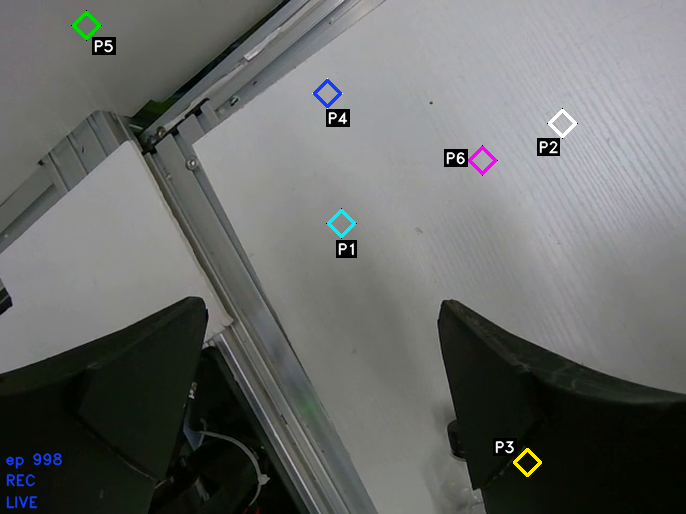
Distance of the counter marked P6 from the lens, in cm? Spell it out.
twenty-eight centimetres

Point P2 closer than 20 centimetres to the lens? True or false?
false

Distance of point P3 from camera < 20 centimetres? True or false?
true

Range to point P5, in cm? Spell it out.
twenty-nine centimetres

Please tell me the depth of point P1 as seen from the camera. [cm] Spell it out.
thirty-two centimetres

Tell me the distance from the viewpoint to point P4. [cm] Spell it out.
thirty-one centimetres

